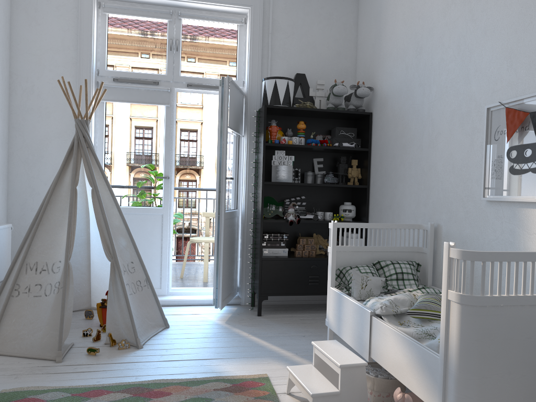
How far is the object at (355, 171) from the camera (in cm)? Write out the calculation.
Endpoints: (354, 159), (354, 184)
Physical size ≈ 21.8 cm
Size in pixels = 184 - 159 = 25 px
Focal length ≈ 460 px
Depth = focal length · physical size / size in pixels = 460 · 21.8 / 25 = 401.1 cm
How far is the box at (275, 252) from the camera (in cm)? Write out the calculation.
Endpoints: (262, 252), (288, 252)
Physical size ≈ 21.1 cm
Size in pixels = 288 - 262 = 26 px
Depth = focal length · physical size / size in pixels = 460 · 21.1 / 26 = 373.3 cm
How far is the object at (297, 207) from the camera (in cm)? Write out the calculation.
Endpoints: (283, 207), (306, 207)
Physical size ≈ 19.3 cm
Size in pixels = 306 - 283 = 23 px
Depth = focal length · physical size / size in pixels = 460 · 19.3 / 23 = 386.0 cm
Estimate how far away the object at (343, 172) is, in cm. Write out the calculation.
Endpoints: (342, 156), (342, 184)
Physical size ≈ 24.3 cm
Size in pixels = 184 - 156 = 28 px
Depth = focal length · physical size / size in pixels = 460 · 24.3 / 28 = 399.2 cm
